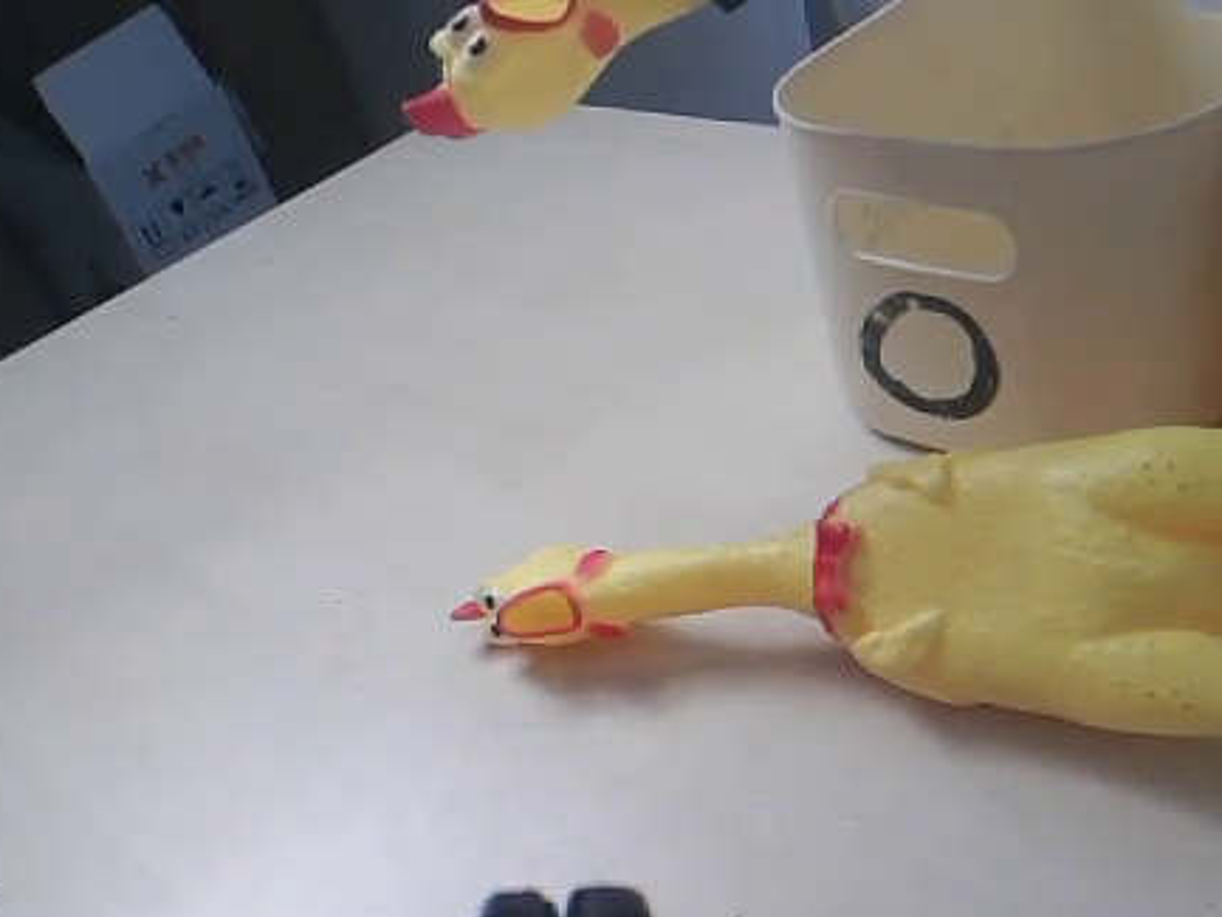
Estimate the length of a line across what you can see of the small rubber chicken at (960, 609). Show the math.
True size: about 8.3 cm
Opposite edges: (960, 452), (960, 703)
Size in the image = 703 - 452 = 251 px
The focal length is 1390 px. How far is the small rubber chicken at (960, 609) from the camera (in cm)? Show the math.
Distance from the camera = focal length * true size / size in the image = 1390 * 8.3 / 251 = 46.0 cm
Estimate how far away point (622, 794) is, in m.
0.481
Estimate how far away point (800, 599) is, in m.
0.486
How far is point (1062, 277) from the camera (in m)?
0.476
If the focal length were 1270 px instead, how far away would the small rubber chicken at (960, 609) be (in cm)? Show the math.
Distance from the camera = focal length * true size / size in the image = 1270 * 8.3 / 251 = 42.0 cm
